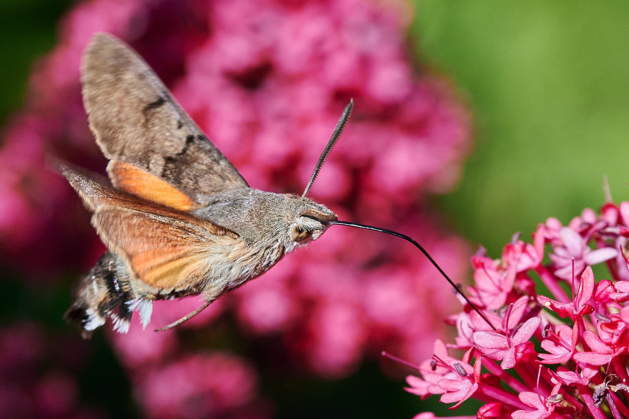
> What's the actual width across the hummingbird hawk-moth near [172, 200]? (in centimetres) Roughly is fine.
4 cm
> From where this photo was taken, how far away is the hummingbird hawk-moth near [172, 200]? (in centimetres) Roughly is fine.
11 cm
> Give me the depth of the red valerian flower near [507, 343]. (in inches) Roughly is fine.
3 in
